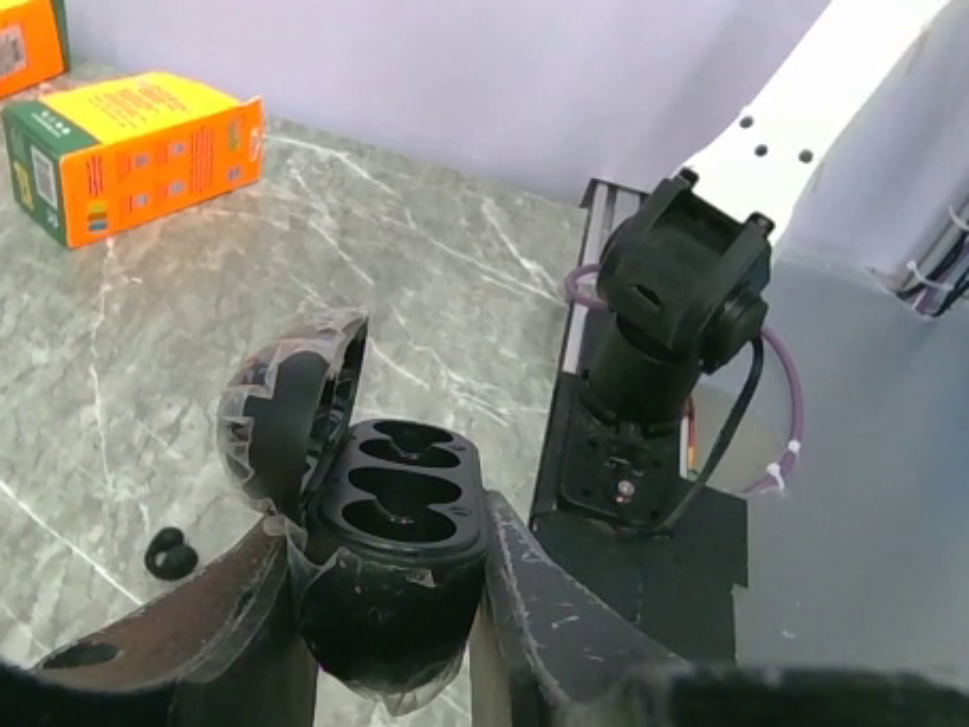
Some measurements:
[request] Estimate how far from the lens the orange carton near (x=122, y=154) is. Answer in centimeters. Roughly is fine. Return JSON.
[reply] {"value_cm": 53}
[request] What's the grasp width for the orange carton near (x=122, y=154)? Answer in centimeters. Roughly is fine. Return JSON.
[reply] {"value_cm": 9}
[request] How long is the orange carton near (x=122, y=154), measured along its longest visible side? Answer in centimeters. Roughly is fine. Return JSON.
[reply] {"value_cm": 17}
